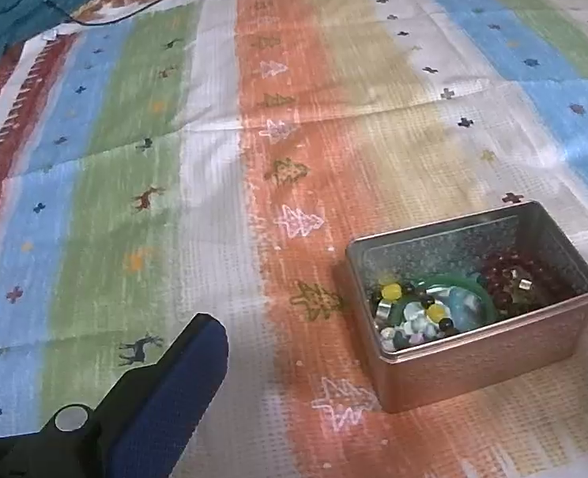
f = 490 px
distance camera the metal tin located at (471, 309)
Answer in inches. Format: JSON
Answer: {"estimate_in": 12.5}
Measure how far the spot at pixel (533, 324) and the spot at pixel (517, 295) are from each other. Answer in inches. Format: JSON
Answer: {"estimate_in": 2.9}
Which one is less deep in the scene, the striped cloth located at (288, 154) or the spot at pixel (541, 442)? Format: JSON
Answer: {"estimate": "spot at pixel (541, 442)"}
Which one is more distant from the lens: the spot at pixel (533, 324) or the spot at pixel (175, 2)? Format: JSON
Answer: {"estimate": "spot at pixel (175, 2)"}
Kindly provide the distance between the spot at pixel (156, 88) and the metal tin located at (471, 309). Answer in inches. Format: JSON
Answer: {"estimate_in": 18.3}
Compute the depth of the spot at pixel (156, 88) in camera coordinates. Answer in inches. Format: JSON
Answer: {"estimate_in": 23.0}
